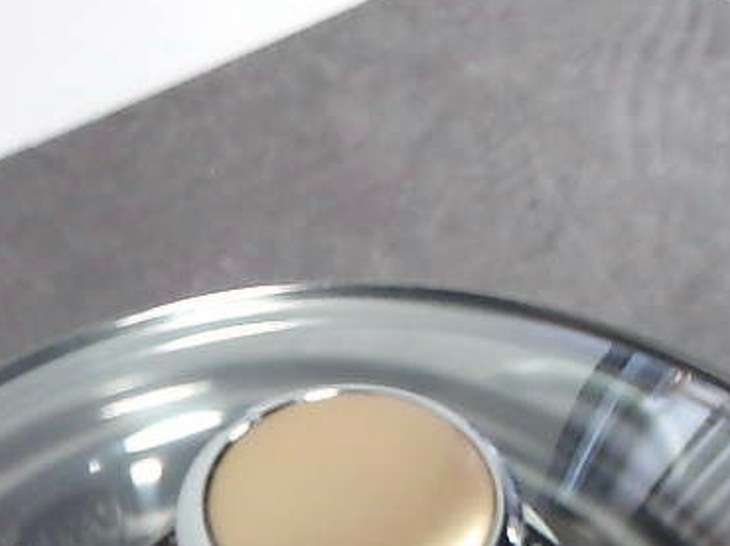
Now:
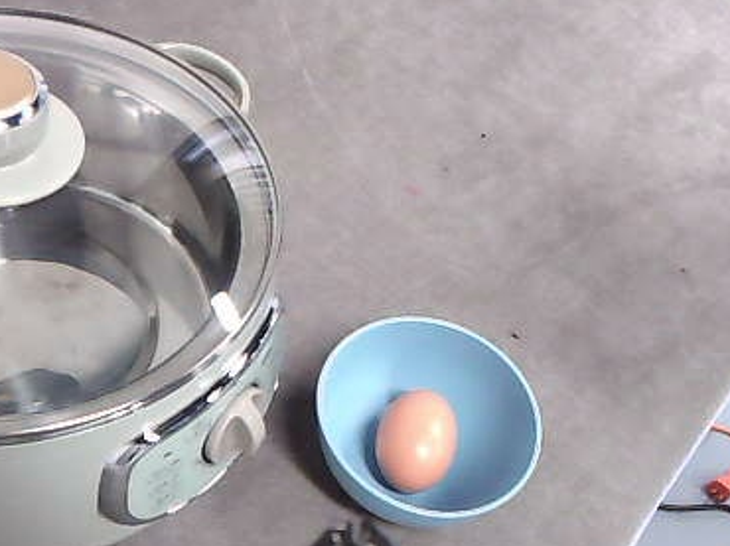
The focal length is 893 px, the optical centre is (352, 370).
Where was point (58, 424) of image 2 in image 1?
out of view
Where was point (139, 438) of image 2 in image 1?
out of view
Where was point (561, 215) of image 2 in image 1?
out of view
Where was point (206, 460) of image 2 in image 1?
out of view
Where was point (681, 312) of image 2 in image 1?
out of view
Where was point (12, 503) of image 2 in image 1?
out of view
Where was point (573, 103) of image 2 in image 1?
out of view
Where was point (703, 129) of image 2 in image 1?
out of view
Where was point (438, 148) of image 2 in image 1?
out of view
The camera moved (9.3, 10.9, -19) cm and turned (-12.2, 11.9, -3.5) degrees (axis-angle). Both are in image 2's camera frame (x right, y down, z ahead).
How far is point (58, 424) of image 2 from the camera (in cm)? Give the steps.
Same point in image 1: out of view, so can't triangulate
Depth by eye ≈ 32.6 cm
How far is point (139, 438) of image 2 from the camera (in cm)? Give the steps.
Same point in image 1: out of view, so can't triangulate
Depth by eye ≈ 35.2 cm
